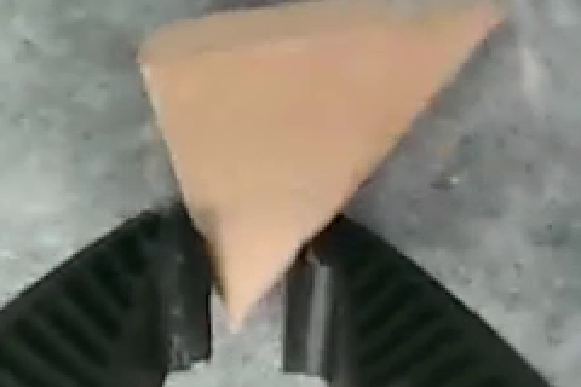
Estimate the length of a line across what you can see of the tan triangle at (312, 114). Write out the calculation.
Actual span ≈ 2.3 cm
Endpoints: (201, 16), (374, 168)
Apparent span = √((374 − 201)² + (168 − 16)²) = 230 px
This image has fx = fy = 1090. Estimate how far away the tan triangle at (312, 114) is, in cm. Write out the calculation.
Distance = focal length × actual span ÷ apparent span = 1090 × 2.3 ÷ 230 = 10.9 cm
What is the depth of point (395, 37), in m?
0.10
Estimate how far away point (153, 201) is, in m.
0.12
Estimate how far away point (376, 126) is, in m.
0.11
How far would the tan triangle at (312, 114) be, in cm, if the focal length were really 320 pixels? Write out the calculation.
Distance = focal length × actual span ÷ apparent span = 320 × 2.3 ÷ 230 = 3.2 cm
